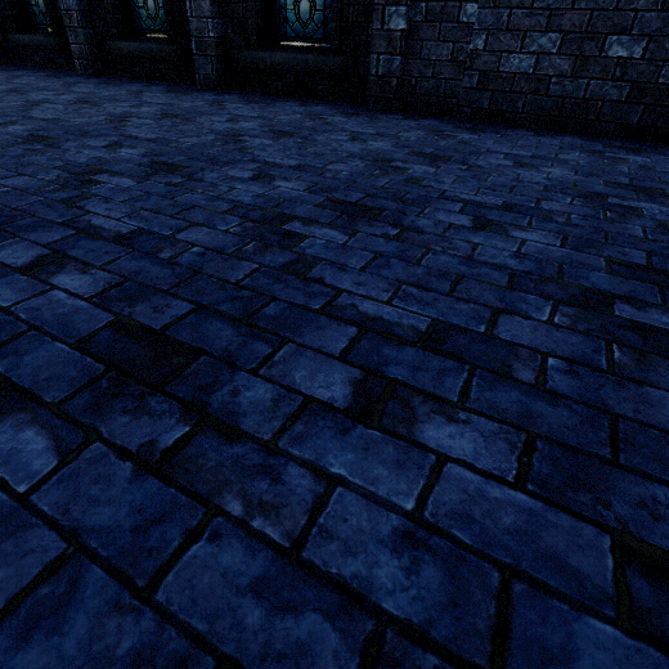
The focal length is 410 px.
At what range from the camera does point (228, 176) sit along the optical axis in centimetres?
273

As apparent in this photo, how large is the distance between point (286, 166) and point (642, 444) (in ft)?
8.87

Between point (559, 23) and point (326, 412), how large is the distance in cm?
512

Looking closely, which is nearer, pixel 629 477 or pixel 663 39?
pixel 629 477

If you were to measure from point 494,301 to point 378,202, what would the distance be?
1.13 metres

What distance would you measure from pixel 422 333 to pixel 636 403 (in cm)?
63

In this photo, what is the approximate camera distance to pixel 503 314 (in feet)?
5.01

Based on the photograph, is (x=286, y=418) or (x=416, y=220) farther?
(x=416, y=220)

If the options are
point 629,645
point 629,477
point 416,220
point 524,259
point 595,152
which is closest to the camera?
point 629,645

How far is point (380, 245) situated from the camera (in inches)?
77.3

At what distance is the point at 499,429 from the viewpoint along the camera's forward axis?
1.09 m

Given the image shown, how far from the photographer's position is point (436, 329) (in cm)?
143

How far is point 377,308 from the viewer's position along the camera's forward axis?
153 cm

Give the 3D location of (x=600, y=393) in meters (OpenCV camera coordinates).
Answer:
(0.77, 0.17, 1.22)

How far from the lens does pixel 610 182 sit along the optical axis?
3.00 m

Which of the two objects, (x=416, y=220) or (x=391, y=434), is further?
(x=416, y=220)

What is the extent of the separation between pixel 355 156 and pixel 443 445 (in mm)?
2865

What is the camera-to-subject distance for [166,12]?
20.2 feet

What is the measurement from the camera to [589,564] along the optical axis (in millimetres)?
835

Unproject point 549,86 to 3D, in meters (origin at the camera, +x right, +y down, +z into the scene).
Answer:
(2.37, -2.73, 4.44)

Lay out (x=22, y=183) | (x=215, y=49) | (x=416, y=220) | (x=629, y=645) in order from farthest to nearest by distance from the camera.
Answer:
1. (x=215, y=49)
2. (x=22, y=183)
3. (x=416, y=220)
4. (x=629, y=645)

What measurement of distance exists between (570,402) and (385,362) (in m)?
0.53

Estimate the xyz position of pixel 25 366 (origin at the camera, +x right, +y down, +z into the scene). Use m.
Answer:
(-0.91, 0.09, 1.20)
